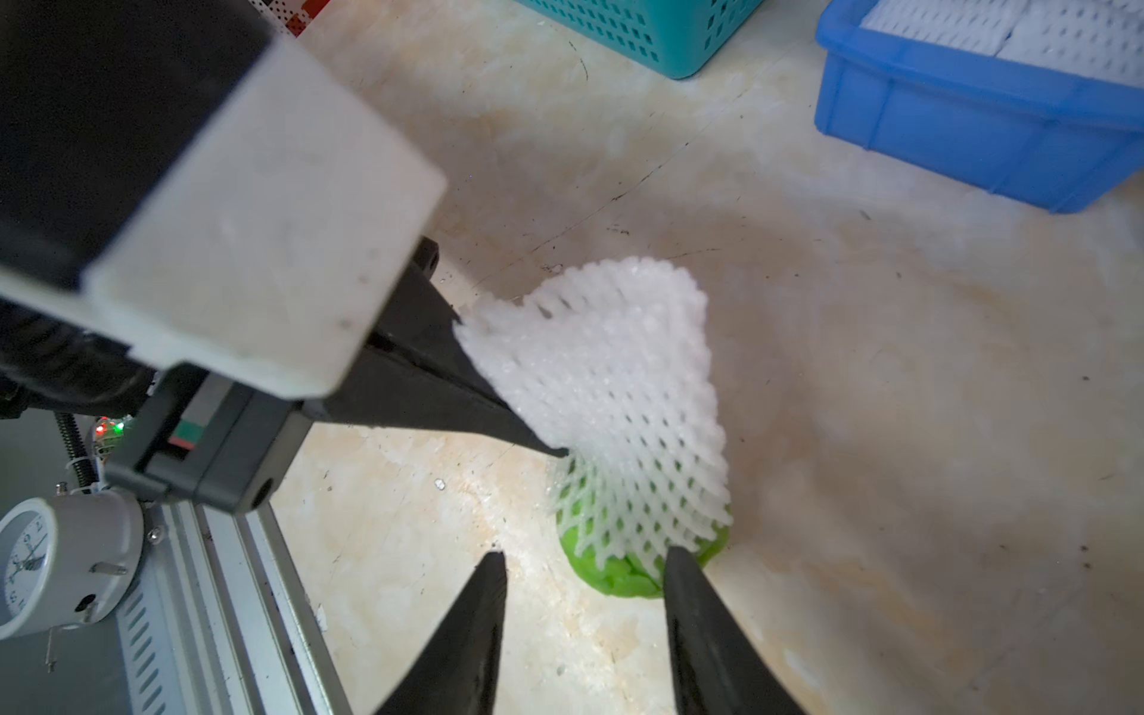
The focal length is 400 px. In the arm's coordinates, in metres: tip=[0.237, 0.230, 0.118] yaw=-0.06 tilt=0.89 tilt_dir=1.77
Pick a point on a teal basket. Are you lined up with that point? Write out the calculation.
Teal basket: pixel (669, 33)
Going straight down, the gripper lands at: (646, 553)
Offset right in the image ≈ 0.036 m
Offset up in the image ≈ 0.257 m
Image right, in the arm's axes = (cos(yaw), sin(yaw)) = (cos(-0.06), sin(-0.06)) = (0.998, -0.060)
Image up, in the arm's axes = (-sin(yaw), cos(yaw)) = (0.060, 0.998)
Move = offset right × image right + offset up × image up = 0.036 × (0.998, -0.060) + 0.257 × (0.060, 0.998) = (0.051, 0.254) m
New position = tip + move = (0.237, 0.230) + (0.051, 0.254) = (0.288, 0.484) m
Length of the move = √(0.051² + 0.254²) = 0.259 m
Lined up (within 0.02 m)? 0.259 ≥ 0.02, so no
